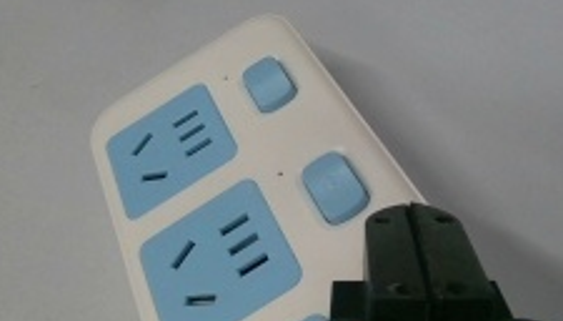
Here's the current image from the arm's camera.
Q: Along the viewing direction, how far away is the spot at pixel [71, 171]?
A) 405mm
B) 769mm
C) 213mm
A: C
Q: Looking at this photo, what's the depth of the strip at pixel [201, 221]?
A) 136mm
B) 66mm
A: A
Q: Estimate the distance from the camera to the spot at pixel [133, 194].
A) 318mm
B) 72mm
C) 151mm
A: C
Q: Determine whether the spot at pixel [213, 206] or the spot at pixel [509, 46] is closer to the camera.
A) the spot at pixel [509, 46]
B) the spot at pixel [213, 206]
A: B
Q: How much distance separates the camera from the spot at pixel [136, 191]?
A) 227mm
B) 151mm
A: B
